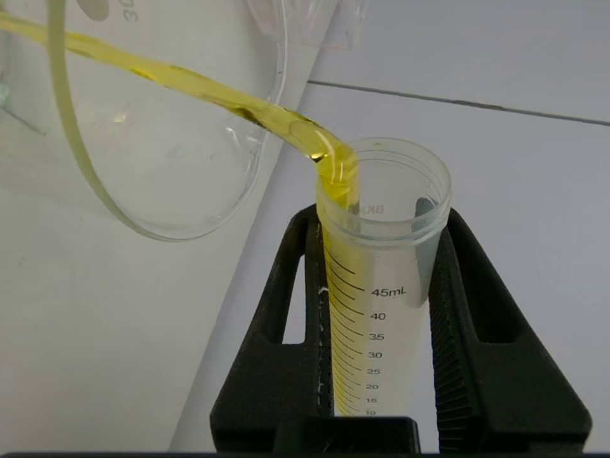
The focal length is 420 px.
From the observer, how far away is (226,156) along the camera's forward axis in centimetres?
31.6

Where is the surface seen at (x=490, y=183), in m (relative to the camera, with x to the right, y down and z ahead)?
(0.164, -0.040, 0.353)

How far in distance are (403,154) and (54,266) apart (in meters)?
0.163

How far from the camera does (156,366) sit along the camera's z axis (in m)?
0.289

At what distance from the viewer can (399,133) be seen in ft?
1.286

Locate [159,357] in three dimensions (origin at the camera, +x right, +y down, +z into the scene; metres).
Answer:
(-0.098, 0.087, 0.288)

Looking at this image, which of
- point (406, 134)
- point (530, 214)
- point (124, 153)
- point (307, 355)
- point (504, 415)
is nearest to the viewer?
point (504, 415)

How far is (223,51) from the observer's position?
283 millimetres

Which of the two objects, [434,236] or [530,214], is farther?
[530,214]

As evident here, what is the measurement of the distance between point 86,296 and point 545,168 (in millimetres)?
357

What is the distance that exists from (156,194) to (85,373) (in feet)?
0.339

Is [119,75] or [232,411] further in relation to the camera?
[119,75]

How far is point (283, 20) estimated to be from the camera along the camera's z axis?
324 mm

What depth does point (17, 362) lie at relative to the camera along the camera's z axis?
0.623ft

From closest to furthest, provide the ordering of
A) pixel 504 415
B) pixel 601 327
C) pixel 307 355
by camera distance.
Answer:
pixel 504 415 → pixel 307 355 → pixel 601 327

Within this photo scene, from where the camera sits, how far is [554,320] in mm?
302

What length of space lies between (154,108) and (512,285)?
28.5 cm

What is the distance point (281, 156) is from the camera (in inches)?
16.17

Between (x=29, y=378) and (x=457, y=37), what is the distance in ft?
1.460

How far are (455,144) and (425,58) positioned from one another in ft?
0.347

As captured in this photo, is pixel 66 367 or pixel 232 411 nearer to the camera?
pixel 232 411

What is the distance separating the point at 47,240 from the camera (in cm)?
19.1

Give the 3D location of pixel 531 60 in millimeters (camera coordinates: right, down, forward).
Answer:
(222, -165, 387)
